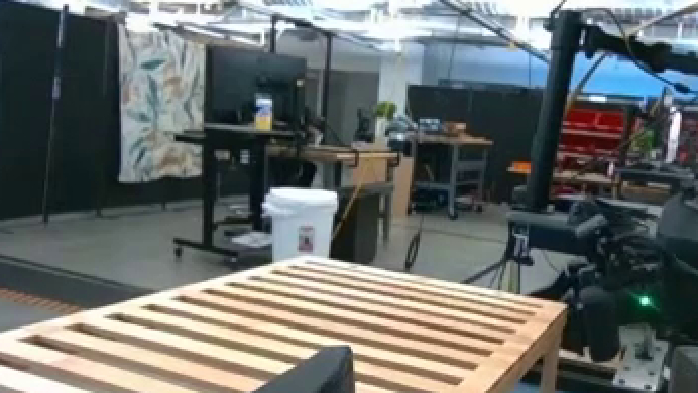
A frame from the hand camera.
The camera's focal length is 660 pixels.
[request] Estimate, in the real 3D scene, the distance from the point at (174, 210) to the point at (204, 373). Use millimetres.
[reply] It comes to 5820 millimetres.
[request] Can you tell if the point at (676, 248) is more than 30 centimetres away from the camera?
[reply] Yes
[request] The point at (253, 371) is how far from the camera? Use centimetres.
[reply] I'd say 34.4 centimetres.
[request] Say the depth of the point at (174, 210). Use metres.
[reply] 5.981 metres from the camera.
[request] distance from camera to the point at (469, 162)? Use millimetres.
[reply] I'd estimate 5439 millimetres.
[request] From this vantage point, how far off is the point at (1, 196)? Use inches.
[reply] The depth is 199.1 inches.
